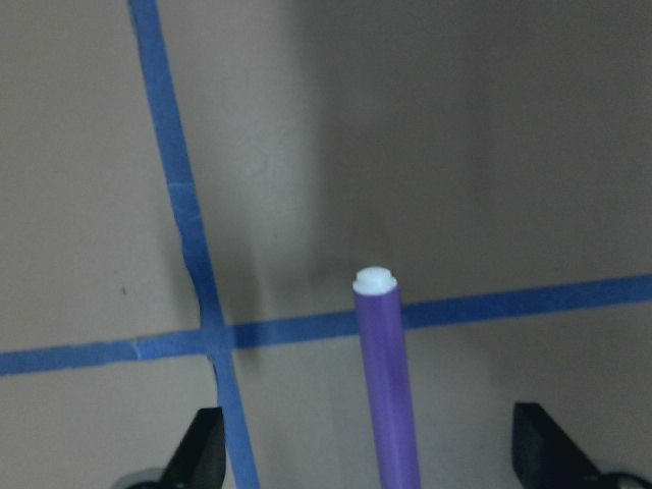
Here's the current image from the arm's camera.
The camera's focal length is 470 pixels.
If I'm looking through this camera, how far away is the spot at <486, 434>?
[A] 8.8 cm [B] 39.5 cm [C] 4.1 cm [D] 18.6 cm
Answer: D
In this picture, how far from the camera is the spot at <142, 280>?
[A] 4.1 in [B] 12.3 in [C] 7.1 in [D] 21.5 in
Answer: C
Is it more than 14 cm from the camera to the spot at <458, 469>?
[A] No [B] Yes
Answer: B
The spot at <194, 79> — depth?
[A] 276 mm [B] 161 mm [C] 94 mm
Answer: B
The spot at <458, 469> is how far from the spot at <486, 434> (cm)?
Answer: 1.9 cm
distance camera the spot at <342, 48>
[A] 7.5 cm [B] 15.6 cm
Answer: B
